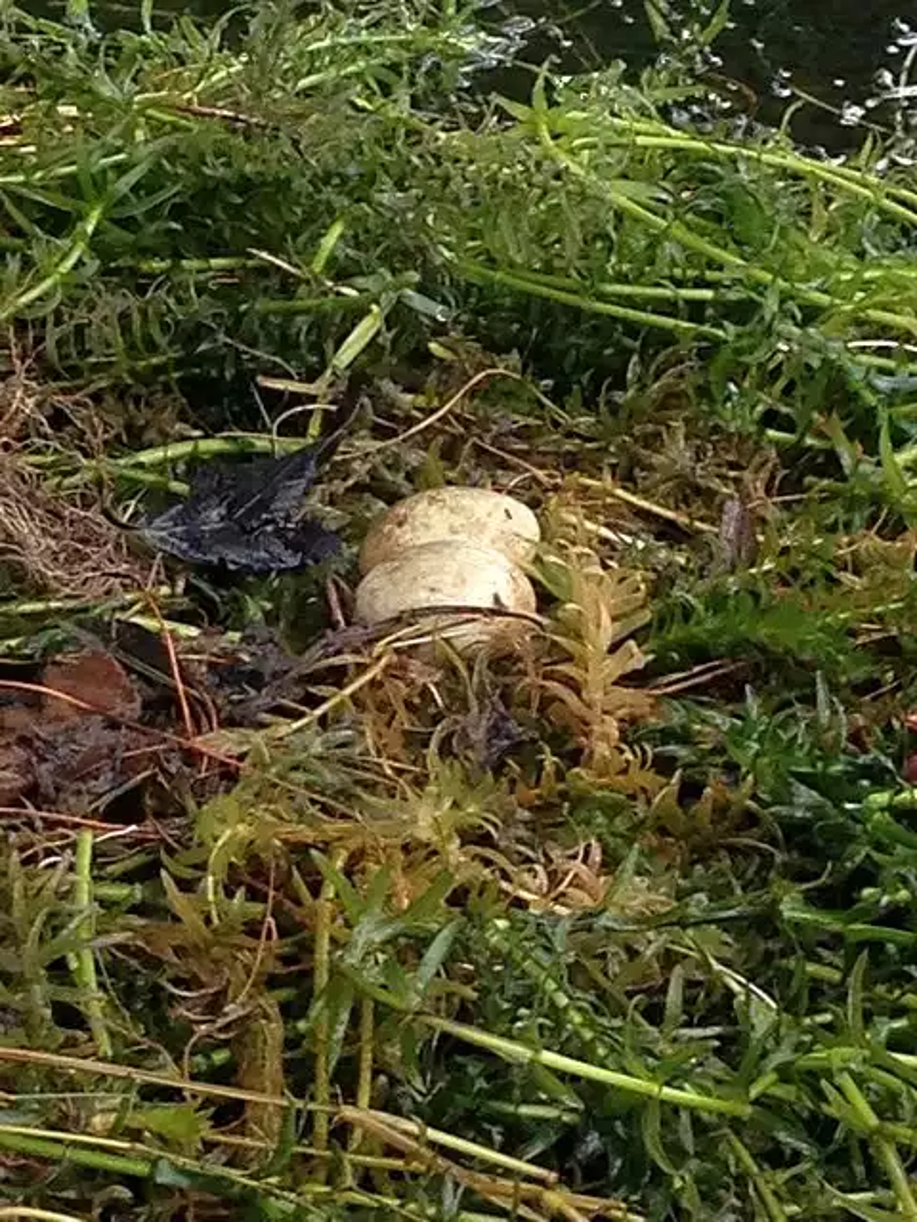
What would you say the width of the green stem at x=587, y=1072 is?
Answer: About 0.004 m
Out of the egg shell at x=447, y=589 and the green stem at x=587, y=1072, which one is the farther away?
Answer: The egg shell
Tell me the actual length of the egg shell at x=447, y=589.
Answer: About 0.055 m
